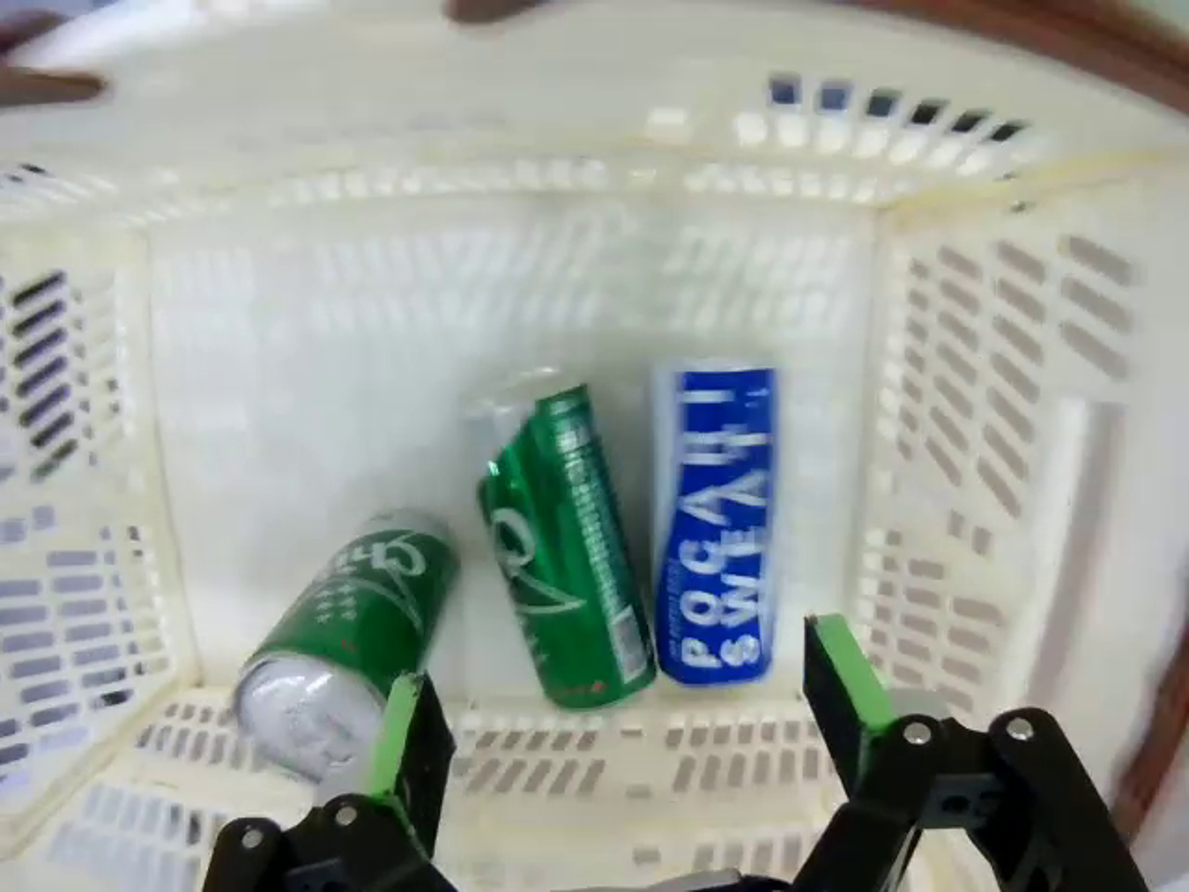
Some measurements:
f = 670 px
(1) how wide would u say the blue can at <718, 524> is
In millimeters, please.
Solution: 40 mm
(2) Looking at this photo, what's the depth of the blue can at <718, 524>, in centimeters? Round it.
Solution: 22 cm
